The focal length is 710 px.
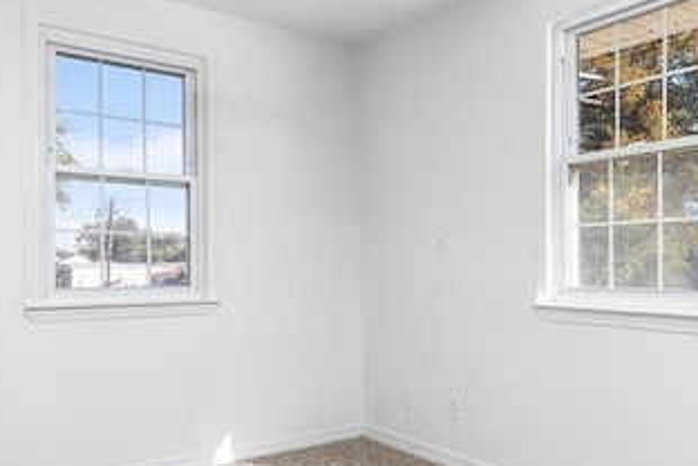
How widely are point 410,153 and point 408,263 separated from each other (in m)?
0.66

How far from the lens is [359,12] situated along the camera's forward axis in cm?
416

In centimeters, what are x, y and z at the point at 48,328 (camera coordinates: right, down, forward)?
(-148, 48, 360)

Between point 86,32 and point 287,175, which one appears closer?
point 86,32

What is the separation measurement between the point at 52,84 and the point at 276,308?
1725 mm

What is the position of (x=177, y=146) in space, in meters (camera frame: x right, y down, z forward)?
(-0.97, -0.49, 4.18)

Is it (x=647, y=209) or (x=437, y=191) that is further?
(x=437, y=191)

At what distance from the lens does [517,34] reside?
11.8ft

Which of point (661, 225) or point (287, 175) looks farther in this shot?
point (287, 175)

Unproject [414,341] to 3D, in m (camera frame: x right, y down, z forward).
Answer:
(0.41, 0.66, 4.24)

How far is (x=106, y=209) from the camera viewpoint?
154 inches

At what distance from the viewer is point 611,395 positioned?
9.96ft

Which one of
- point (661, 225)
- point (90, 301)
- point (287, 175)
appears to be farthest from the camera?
point (287, 175)

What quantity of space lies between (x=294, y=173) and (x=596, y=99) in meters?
1.95

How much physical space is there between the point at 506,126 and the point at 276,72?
61.4 inches

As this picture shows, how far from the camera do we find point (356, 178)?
187 inches

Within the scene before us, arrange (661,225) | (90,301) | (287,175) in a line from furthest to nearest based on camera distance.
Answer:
(287,175), (90,301), (661,225)

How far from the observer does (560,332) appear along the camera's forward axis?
329cm

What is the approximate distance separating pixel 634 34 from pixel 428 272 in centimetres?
171

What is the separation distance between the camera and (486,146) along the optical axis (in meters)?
3.75

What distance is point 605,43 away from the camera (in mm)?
3248

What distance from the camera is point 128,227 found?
3.99m

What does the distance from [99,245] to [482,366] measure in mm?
2151
